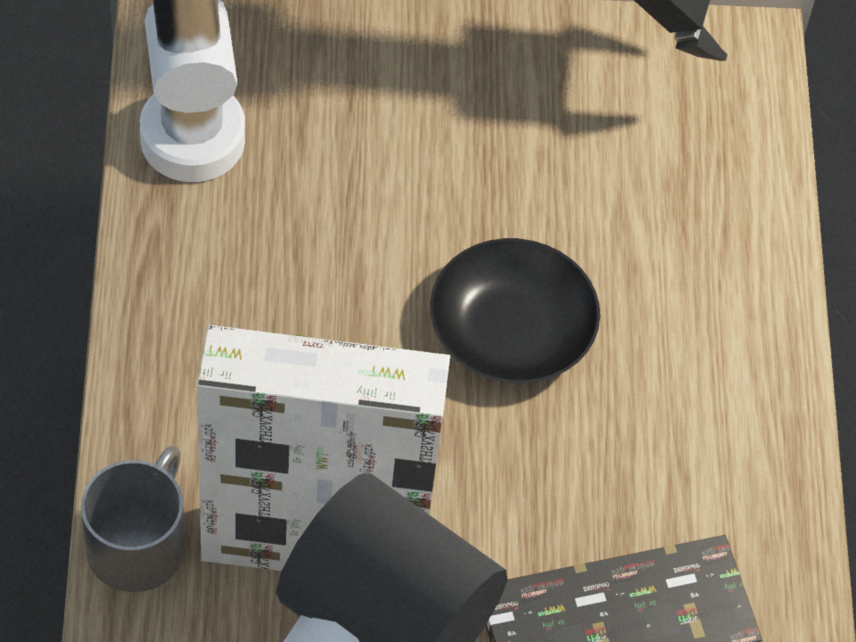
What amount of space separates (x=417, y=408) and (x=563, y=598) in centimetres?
30.8

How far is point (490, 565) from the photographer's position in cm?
167.6

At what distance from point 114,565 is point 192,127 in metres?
0.439

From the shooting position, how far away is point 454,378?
7.784 ft

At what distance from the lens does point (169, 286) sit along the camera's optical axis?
7.890ft

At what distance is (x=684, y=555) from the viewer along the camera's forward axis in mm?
2270

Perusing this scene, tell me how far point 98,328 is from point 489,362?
0.350 metres

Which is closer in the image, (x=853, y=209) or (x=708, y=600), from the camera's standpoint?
(x=708, y=600)

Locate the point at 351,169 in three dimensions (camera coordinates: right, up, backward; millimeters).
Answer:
(-71, 141, -2485)

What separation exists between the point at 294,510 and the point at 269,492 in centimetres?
3.3

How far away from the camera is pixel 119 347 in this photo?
2368mm

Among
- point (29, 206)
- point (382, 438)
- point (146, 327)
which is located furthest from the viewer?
point (29, 206)

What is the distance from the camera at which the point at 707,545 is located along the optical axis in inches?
89.63

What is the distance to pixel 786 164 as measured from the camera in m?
2.519

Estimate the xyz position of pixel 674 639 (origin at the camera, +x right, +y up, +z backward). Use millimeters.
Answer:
(206, -266, -2228)

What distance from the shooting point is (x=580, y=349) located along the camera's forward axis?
237.0 centimetres

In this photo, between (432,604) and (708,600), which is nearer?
(432,604)
